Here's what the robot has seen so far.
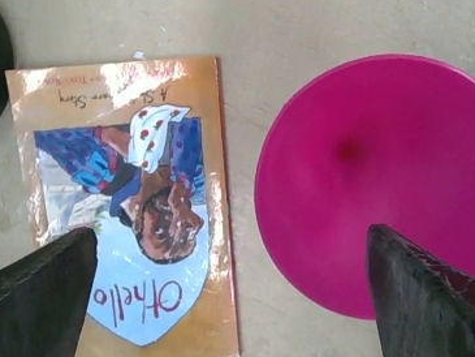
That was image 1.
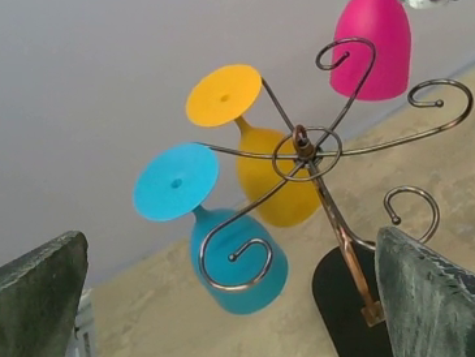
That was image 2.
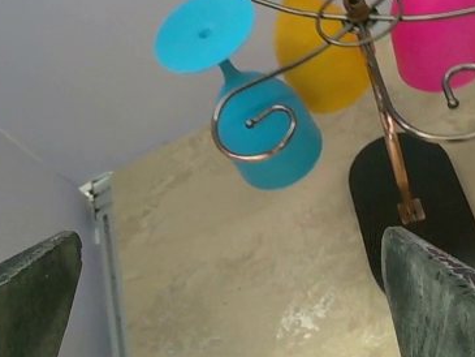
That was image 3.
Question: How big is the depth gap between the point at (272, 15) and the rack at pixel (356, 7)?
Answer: Just about 38.5cm.

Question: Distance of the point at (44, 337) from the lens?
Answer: I'd say 12.5cm.

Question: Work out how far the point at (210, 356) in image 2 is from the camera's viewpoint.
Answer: The camera is 68.7cm from the point at (210, 356) in image 2.

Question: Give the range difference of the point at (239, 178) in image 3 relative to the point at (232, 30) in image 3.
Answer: 37.6cm.

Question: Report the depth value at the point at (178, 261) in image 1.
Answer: Depth: 33.3cm.

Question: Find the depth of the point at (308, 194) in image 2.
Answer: The camera is 52.1cm from the point at (308, 194) in image 2.

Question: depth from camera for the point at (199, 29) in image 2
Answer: Its depth is about 66.0cm.

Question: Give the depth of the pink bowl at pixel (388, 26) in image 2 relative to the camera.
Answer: Estimated at 44.7cm.

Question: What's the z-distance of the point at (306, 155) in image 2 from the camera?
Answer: The depth is 39.1cm.

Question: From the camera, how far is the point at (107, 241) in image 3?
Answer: The camera is 76.7cm from the point at (107, 241) in image 3.

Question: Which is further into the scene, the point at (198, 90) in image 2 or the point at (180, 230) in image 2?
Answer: It's the point at (180, 230) in image 2.

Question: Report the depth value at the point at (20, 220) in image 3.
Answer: 65.9cm or so.

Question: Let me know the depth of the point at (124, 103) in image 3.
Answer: About 73.9cm from the camera.

